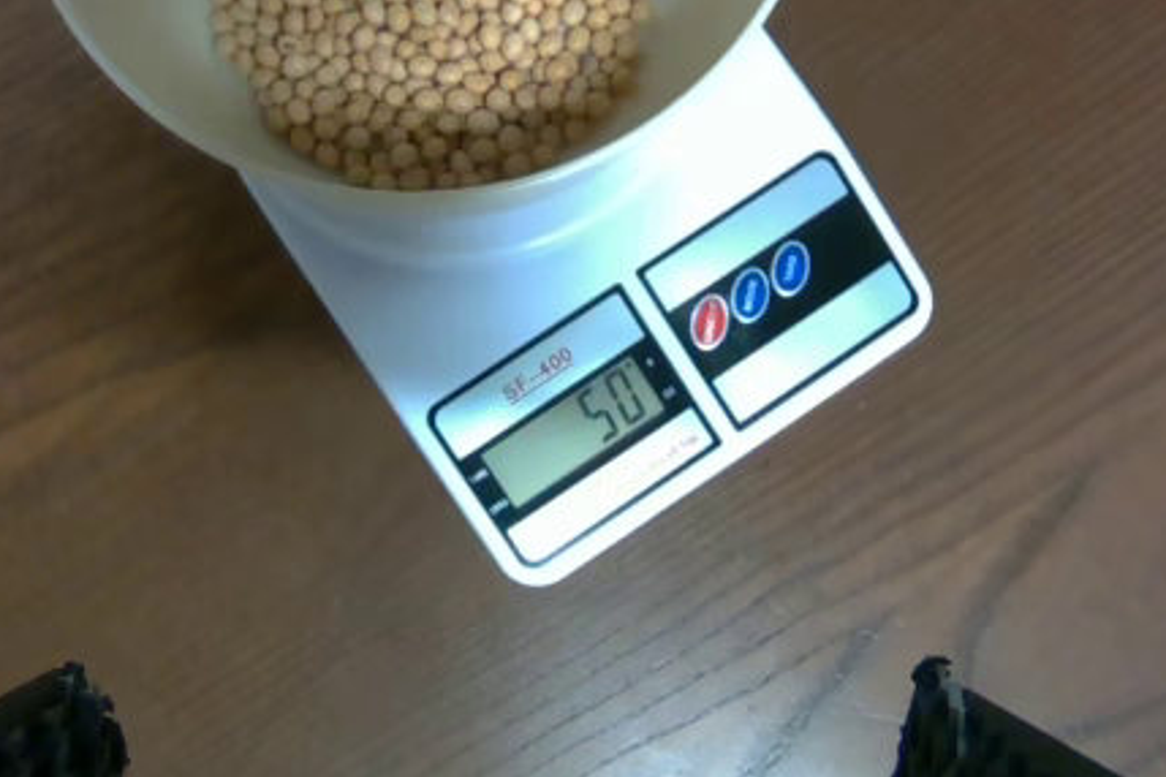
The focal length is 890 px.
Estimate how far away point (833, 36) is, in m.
0.281
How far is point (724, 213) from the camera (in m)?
0.254
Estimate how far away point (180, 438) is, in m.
0.270
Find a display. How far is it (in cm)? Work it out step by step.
Pixel: (612, 406)
Edge pixels: (500, 482), (649, 382)
Span in the image = √((649 - 500)² + (482 - 382)²) = 179 px
Actual span ≈ 5.1 cm
Depth = focal length · actual span / span in the image = 890 · 5.1 / 179 = 25.4 cm
